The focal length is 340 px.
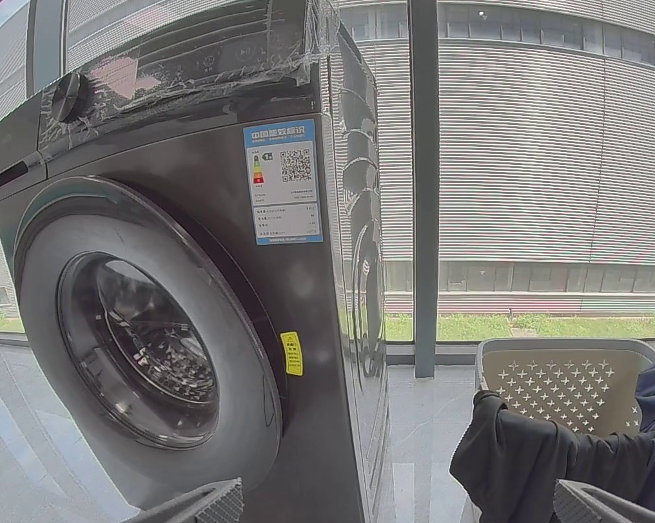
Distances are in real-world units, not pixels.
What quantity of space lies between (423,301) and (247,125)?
0.795 metres

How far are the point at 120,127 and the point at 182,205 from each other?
11.3 centimetres

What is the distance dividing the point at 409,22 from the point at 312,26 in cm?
71.2

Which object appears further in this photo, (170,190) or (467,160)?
(467,160)

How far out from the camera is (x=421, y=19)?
766mm

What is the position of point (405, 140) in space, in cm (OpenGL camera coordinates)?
(21.8, 35.8, -95.3)

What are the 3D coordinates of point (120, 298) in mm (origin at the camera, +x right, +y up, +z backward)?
(-334, -49, -508)

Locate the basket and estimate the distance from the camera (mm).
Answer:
(563, 384), 549 mm

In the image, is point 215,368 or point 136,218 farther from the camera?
point 215,368

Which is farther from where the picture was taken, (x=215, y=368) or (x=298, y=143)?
(x=215, y=368)

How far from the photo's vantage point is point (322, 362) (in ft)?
1.161

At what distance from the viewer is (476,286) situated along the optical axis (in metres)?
1.087

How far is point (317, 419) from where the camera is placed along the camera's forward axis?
381 mm

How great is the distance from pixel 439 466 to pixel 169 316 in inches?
26.52

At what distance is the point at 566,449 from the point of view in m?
0.310

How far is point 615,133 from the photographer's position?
2.722 feet

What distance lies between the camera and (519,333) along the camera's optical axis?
1.096m

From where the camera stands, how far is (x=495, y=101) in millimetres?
914
